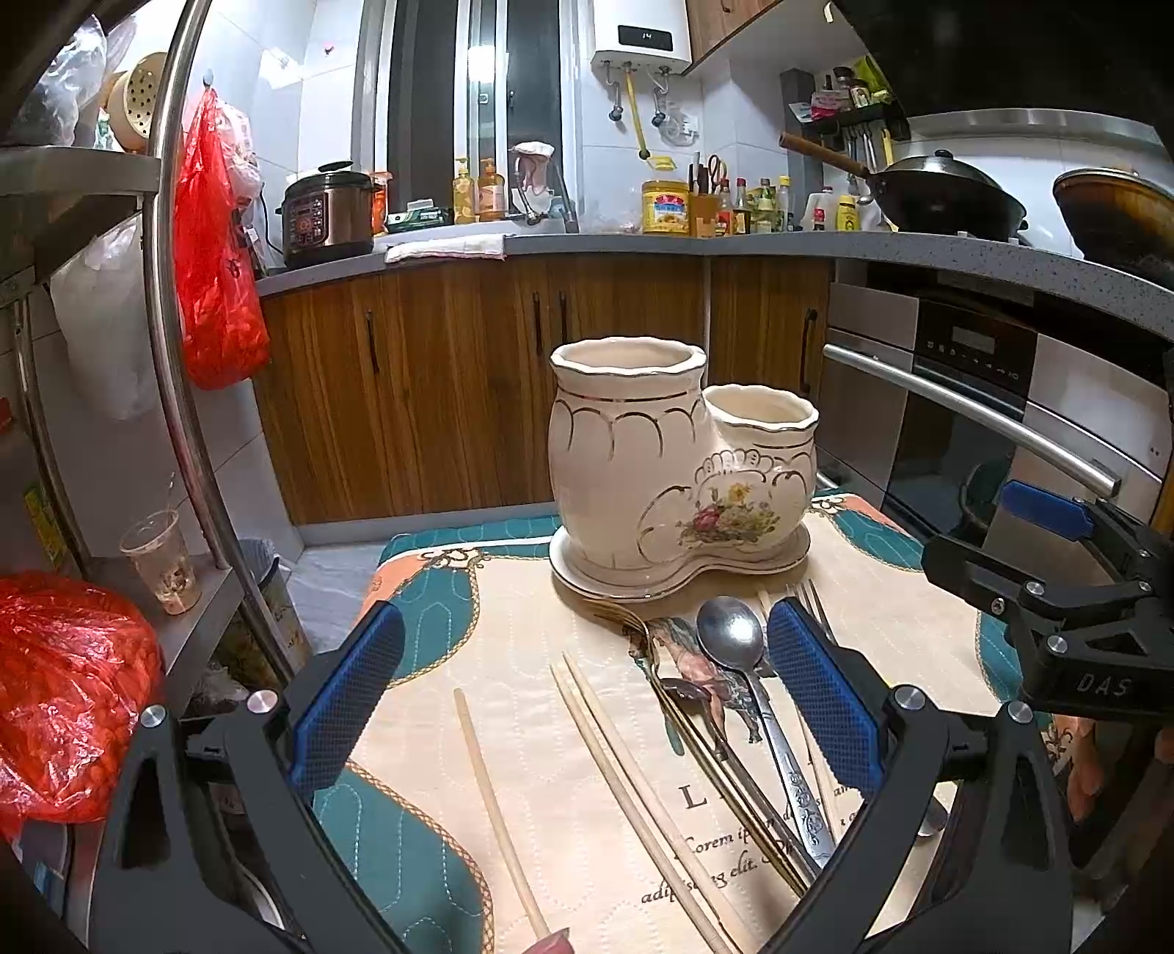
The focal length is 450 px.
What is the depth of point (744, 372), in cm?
95.0
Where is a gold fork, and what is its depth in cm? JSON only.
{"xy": [661, 683], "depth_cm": 21.9}
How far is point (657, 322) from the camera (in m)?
1.07
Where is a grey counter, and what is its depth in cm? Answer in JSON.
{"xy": [624, 246], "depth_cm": 95.7}
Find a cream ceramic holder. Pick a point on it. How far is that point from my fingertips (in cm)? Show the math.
Where the fingertips would meet: at (581, 600), depth ≈ 13.1 cm
Cream ceramic holder: at (676, 463), depth ≈ 22.5 cm
Forward = object depth − fingertip depth = 22.5 − 13.1 = 9.4 cm
Right of the fingertips ≈ 4.8 cm
Down from the fingertips ≈ -4.4 cm
Total distance = √(forward² + right² + down²) = √(9.4² + 4.8² + (-4.4)²) = 11.4 cm
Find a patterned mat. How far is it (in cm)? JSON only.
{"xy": [529, 734], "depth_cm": 19.5}
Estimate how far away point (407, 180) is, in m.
1.34
